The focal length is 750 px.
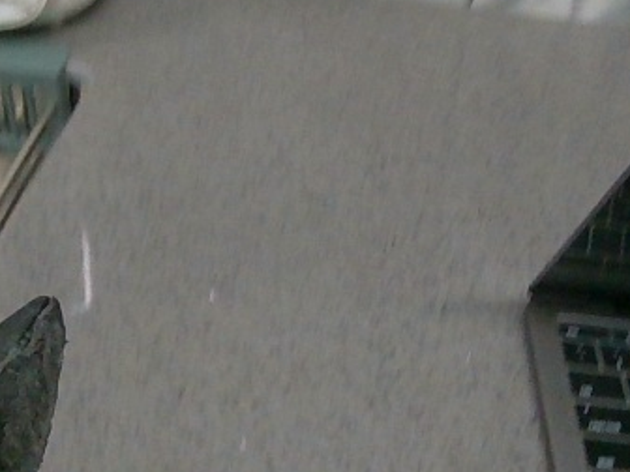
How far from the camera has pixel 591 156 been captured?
540 mm

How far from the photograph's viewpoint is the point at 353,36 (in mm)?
637

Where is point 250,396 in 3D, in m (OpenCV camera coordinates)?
(-0.031, 0.076, 0.363)

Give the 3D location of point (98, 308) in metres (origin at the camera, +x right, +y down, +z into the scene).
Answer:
(-0.114, 0.038, 0.394)

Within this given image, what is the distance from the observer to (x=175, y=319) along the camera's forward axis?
394 mm

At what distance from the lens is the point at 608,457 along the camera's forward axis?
352 mm

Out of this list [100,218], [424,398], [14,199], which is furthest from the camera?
[14,199]

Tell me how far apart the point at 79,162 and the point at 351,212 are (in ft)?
0.587

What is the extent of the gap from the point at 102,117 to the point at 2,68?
0.102 metres

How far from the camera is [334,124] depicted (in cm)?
53.9

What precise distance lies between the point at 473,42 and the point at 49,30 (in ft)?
1.182

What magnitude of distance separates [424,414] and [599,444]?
0.266ft

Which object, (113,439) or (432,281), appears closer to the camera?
(113,439)

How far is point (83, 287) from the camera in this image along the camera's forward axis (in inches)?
15.86

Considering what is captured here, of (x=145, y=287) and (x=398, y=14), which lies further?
(x=398, y=14)

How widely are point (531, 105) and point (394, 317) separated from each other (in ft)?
0.847

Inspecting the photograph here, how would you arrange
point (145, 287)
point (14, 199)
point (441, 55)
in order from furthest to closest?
point (441, 55) → point (14, 199) → point (145, 287)

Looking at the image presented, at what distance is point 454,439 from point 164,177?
241 mm

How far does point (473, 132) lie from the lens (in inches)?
21.55

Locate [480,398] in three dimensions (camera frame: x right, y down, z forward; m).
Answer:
(0.081, 0.079, 0.376)

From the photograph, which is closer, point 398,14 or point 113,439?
point 113,439

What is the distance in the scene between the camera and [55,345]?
0.317ft

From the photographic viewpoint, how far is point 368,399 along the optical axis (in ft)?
1.208
